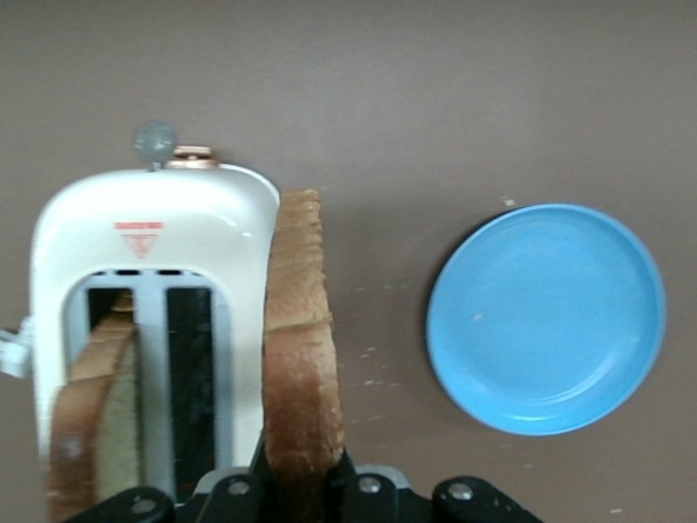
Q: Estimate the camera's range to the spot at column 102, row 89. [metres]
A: 0.407 metres
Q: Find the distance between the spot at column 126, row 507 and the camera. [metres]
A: 0.109 metres
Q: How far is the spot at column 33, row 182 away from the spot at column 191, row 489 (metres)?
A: 0.272 metres
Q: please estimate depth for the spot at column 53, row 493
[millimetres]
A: 214 millimetres
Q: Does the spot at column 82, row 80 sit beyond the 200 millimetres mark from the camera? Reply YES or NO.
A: YES
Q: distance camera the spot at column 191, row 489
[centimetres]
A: 31.2 centimetres
